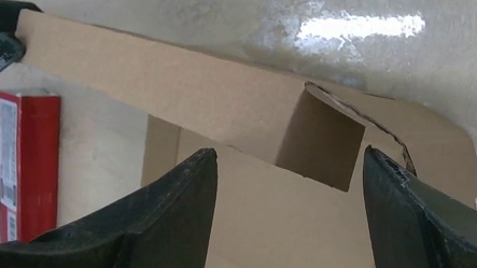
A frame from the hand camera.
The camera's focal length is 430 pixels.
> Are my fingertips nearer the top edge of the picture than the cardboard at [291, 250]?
yes
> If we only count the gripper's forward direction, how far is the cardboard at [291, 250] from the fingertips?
roughly 3.6 centimeters
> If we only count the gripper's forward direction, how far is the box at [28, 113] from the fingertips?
roughly 19.3 centimeters
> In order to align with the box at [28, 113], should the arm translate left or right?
left
